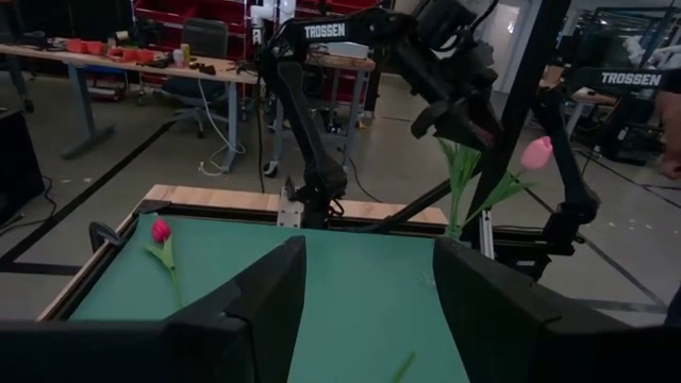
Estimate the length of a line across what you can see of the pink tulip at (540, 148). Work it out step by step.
True span ~ 5.1 cm
Endpoints: (528, 168), (548, 137)
Span in the image = sqrt((548 - 528)**2 + (168 - 137)**2) = 37 px
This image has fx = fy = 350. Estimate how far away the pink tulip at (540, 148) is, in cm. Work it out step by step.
Depth = focal length * true span / span in the image = 350 * 5.1 / 37 = 48.2 cm
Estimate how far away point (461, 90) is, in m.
0.495
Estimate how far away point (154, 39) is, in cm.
306.7
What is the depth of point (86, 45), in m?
2.553
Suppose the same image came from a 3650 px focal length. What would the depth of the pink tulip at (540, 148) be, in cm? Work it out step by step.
Depth = focal length * true span / span in the image = 3650 * 5.1 / 37 = 503.1 cm
